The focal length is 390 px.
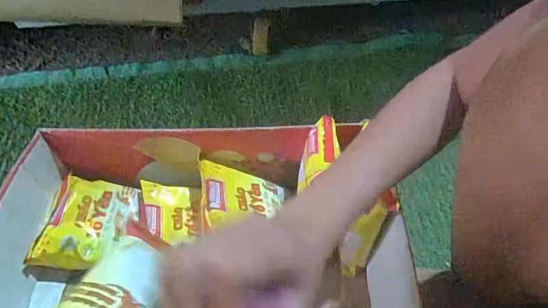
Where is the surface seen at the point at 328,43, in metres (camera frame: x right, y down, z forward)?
(0.102, -0.206, 0.731)

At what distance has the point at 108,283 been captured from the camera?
0.21 metres

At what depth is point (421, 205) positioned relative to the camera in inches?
21.41

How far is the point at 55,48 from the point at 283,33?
1.343ft

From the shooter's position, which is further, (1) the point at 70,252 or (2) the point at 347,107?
(2) the point at 347,107

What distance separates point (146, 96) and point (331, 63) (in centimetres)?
32.0

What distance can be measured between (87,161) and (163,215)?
0.409 ft

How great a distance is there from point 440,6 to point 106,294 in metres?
0.73

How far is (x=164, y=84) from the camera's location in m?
0.66

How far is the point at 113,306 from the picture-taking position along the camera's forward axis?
0.20 metres

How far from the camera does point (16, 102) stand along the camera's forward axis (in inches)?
24.90

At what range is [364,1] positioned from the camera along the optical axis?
2.259 feet

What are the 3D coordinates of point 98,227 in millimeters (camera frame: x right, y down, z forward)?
(-200, 84, 457)

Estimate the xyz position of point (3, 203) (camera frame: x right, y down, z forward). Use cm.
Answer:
(-27.6, 5.1, 40.8)

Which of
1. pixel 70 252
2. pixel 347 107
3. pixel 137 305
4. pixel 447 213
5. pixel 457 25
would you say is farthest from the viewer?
pixel 457 25

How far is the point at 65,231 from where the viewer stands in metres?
0.44

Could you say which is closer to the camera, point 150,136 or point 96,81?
point 150,136

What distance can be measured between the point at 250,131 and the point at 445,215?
30.1 centimetres

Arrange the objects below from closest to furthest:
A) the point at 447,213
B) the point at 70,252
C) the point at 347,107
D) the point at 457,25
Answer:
the point at 70,252 → the point at 447,213 → the point at 347,107 → the point at 457,25

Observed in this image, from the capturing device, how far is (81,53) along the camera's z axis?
0.71 metres

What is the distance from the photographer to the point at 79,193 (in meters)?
0.46

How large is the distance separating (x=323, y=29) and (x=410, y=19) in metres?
0.16

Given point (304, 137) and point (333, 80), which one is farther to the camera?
point (333, 80)
